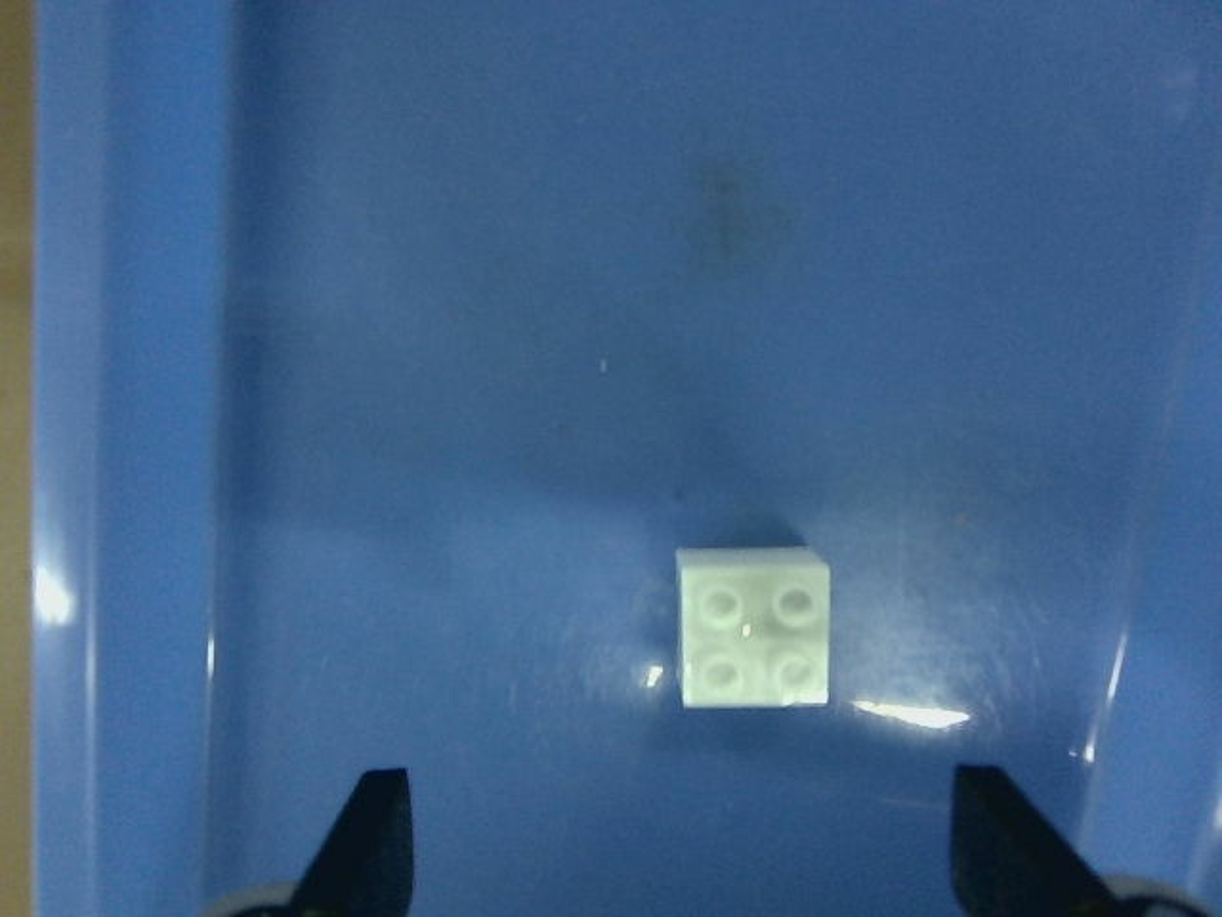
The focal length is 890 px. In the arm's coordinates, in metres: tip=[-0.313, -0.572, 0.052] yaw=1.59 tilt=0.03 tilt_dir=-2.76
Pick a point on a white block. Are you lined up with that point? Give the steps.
White block: at (753, 602)
Spot straight below the gripper: (670, 671)
Error right in the picture ≈ 0.018 m
Error up in the picture ≈ 0.023 m
Picture right, in the arm's axes = (cos(yaw), sin(yaw)) = (cos(1.59), sin(1.59)) = (-0.019, 1.000)
Picture up, in the arm's axes = (-sin(yaw), cos(yaw)) = (-1.000, -0.019)
Move = error right × picture right + error up × picture up = 0.018 × (-0.019, 1.000) + 0.023 × (-1.000, -0.019) = (-0.023, 0.018) m
Target = tip + move = (-0.313, -0.572) + (-0.023, 0.018) = (-0.336, -0.554) m
Length of the move = √((-0.023)² + 0.018²) = 0.029 m
Lined up (within 0.02 m)? 0.029 ≥ 0.02, so no
